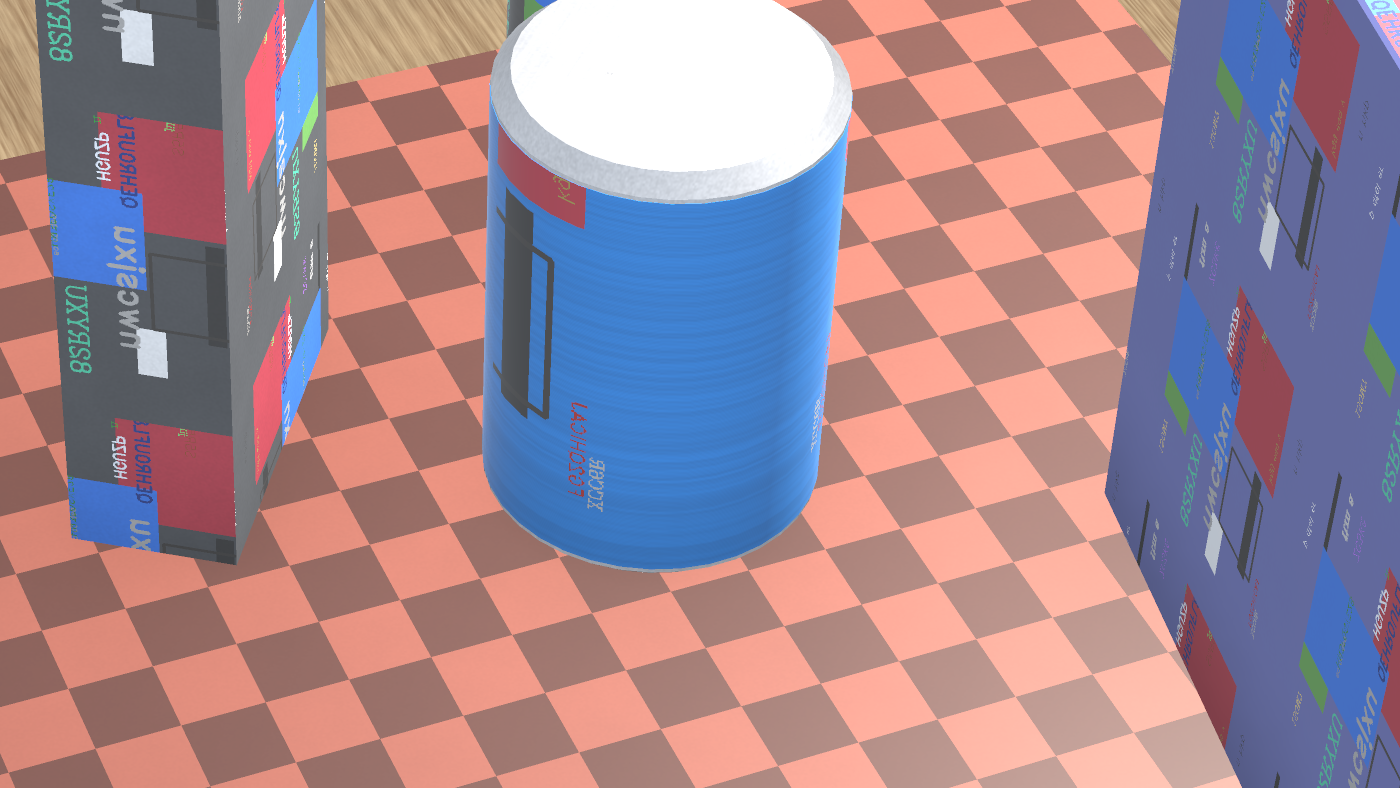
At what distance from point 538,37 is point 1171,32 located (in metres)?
1.671

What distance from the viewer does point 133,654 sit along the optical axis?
2.862 feet

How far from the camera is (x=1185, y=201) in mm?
847

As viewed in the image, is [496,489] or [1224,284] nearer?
[1224,284]

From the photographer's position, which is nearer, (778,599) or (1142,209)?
(778,599)

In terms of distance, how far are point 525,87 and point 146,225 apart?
0.081 metres

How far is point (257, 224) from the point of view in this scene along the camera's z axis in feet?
2.821

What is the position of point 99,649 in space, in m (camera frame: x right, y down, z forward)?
(-0.125, 0.053, 0.873)

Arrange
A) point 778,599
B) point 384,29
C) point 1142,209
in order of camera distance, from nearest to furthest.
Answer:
point 778,599 → point 1142,209 → point 384,29

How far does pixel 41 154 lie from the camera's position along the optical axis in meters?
0.996

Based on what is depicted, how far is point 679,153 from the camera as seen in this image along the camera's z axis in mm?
830

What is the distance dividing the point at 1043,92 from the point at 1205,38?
211 millimetres

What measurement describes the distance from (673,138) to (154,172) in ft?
0.338

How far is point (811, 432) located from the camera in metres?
0.895

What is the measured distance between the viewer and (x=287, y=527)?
0.903 metres

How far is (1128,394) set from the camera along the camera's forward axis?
89.8 cm

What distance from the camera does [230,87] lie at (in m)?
0.816

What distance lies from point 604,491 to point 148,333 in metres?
0.101

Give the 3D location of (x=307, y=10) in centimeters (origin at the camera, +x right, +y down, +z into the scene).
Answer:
(-8.2, -8.0, 87.5)

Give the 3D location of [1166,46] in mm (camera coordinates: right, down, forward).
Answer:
(277, -206, 2481)

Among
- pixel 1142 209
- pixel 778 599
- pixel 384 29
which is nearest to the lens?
pixel 778 599

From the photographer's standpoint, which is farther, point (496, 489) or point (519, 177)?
point (496, 489)

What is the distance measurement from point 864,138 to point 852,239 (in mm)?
39
